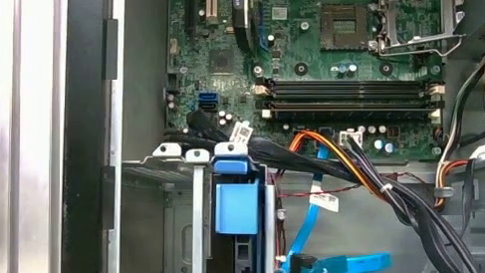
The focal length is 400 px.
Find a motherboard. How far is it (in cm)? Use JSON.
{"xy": [273, 31], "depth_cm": 35.3}
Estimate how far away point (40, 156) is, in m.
0.38
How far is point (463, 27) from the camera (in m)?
0.32
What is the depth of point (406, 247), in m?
0.36
